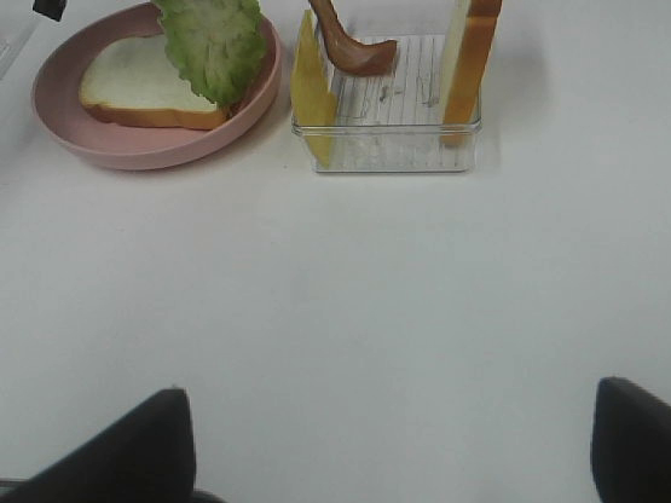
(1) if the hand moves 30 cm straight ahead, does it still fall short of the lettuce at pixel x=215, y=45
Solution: yes
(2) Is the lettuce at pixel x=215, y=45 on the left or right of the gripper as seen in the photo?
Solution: left
